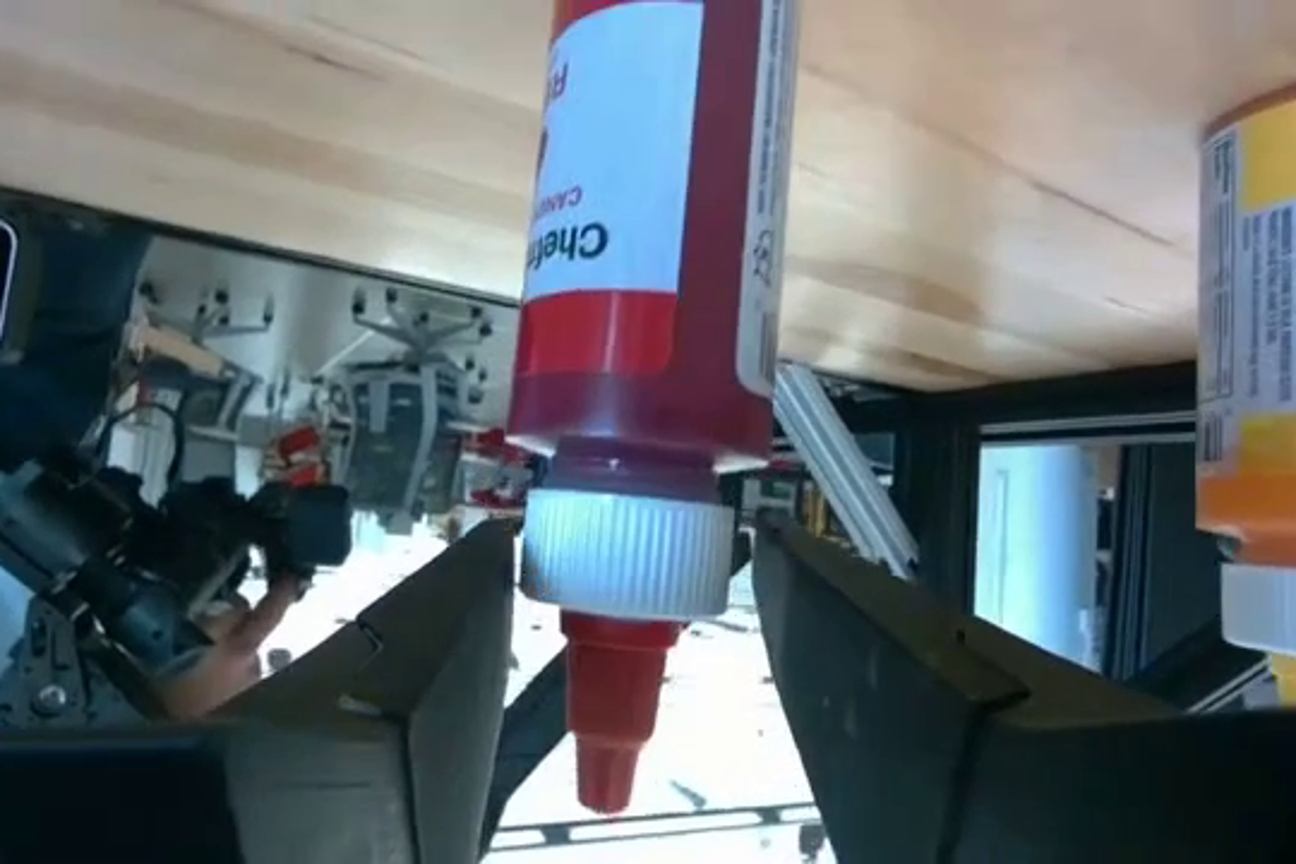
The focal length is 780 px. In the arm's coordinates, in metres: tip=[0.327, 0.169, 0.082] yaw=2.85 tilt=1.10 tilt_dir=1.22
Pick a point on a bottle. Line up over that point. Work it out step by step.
Bottle: at (639, 361)
Going straight down, the gripper lands: above the picture
Offset right in the picture ≈ -0.006 m
Offset up in the picture ≈ 0.021 m (measured parallel to the ground, though from here the point appears below the landing spot)
Picture right, in the arm's axes = (cos(yaw), sin(yaw)) = (cos(2.85), sin(2.85)) = (-0.958, 0.287)
Picture up, in the arm's axes = (-sin(yaw), cos(yaw)) = (-0.287, -0.958)
Move = offset right × picture right + offset up × picture up = -0.006 × (-0.958, 0.287) + 0.021 × (-0.287, -0.958) = (0.000, -0.022) m
New position = tip + move = (0.327, 0.169) + (0.000, -0.022) = (0.327, 0.147) m
Length of the move = √(0.000² + (-0.022)²) = 0.022 m
Lined up already (within 0.02 m)? 0.022 ≥ 0.02, so no
